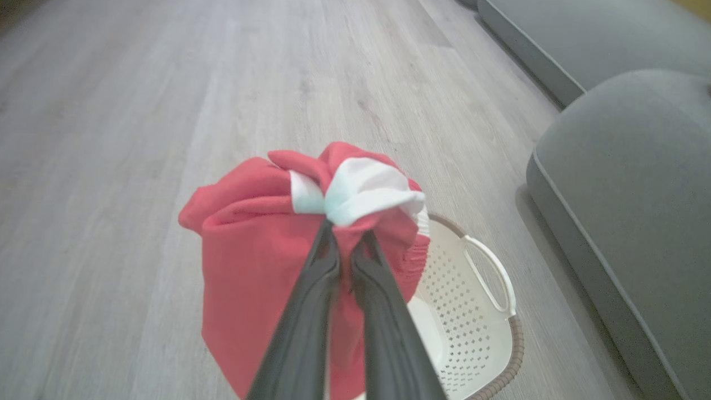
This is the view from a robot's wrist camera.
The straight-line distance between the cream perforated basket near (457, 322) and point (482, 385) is twelve centimetres.
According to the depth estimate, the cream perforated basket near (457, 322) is forty-three centimetres from the camera.
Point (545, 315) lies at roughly fifty-two centimetres from the camera.
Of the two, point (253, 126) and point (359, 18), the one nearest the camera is point (253, 126).
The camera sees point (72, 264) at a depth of forty-three centimetres.
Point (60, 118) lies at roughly fifty-nine centimetres from the camera.
